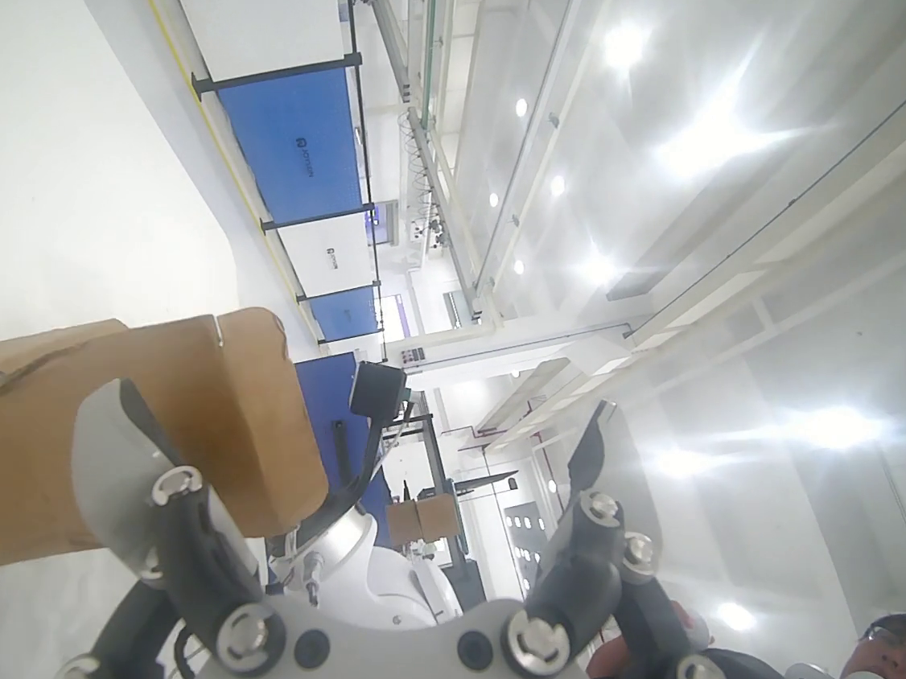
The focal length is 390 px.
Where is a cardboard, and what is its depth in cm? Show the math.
Pixel: (428, 520)
Edges: (419, 501), (427, 542)
Apparent span = sqrt((427 - 419)^2 + (542 - 501)^2) = 42 px
Actual span ≈ 8.5 cm
Depth = focal length * actual span / apparent span = 390 * 8.5 / 42 = 78.9 cm
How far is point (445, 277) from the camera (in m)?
6.88
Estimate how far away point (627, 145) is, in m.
4.00
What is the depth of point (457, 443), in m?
7.70
